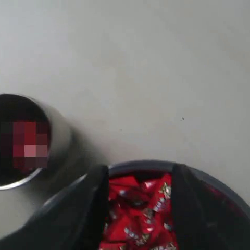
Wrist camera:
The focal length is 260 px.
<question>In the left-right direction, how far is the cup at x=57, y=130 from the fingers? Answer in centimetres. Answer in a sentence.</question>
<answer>The off-center distance of the cup at x=57, y=130 from the gripper centerline is 6.1 centimetres to the left.</answer>
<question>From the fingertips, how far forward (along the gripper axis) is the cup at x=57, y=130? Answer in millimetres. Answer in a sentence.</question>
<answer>The approach-axis offset between the TCP and the cup at x=57, y=130 is 73 millimetres.</answer>
